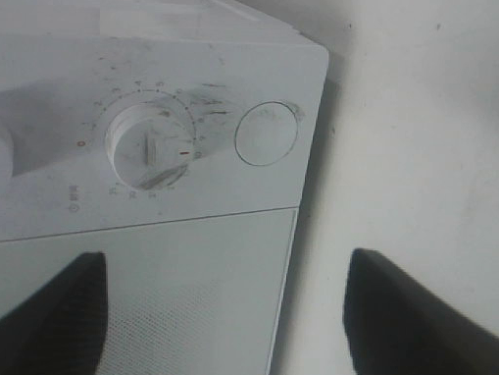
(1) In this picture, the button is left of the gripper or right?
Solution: Right for the button.
